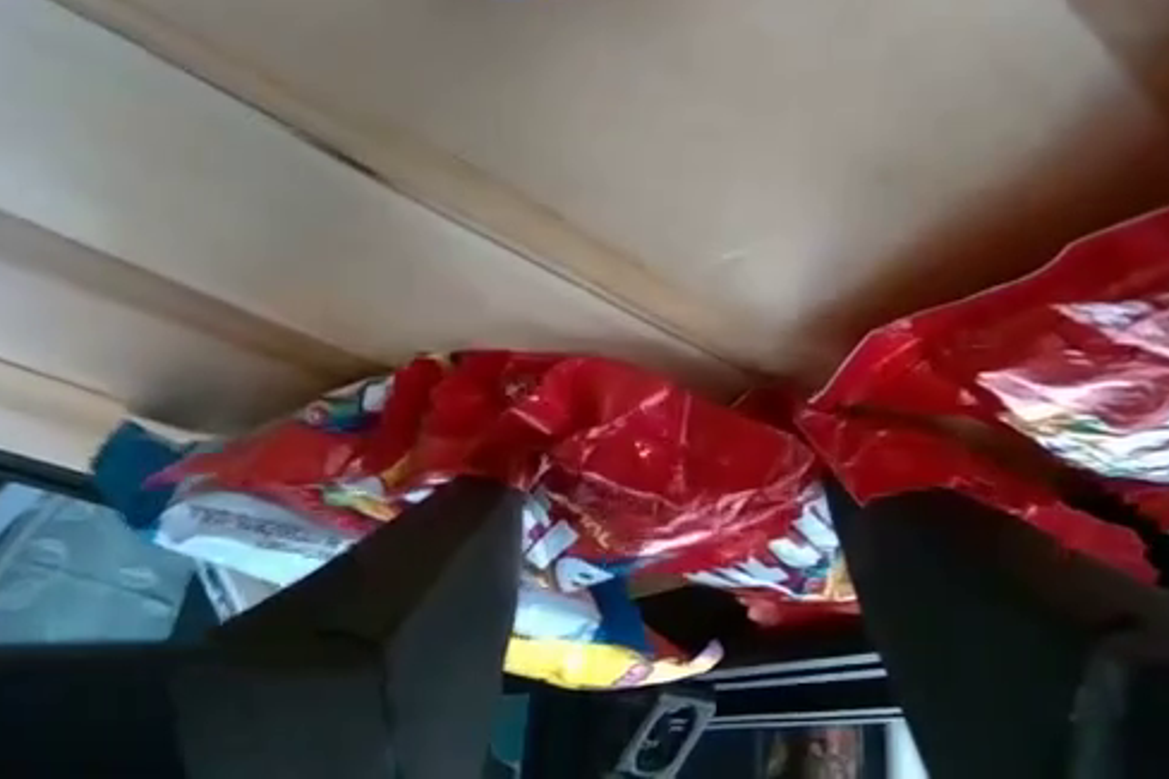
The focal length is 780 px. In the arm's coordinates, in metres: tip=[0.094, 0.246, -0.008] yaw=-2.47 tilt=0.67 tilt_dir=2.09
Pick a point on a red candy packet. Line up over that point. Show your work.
Red candy packet: pixel (631, 480)
Going straight down, the gripper lands at: (696, 478)
Offset right in the image ≈ -0.009 m
Offset up in the image ≈ 0.008 m
Image right, in the arm's axes = (cos(yaw), sin(yaw)) = (cos(-2.47), sin(-2.47)) = (-0.783, -0.622)
Image up, in the arm's axes = (-sin(yaw), cos(yaw)) = (0.622, -0.783)
Move = offset right × image right + offset up × image up = -0.009 × (-0.783, -0.622) + 0.008 × (0.622, -0.783) = (0.012, -0.001) m
Target = tip + move = (0.094, 0.246) + (0.012, -0.001) = (0.106, 0.245) m
Length of the move = √(0.012² + (-0.001)²) = 0.012 m
Lined up already (within 0.02 m)? 0.012 < 0.02, so yes
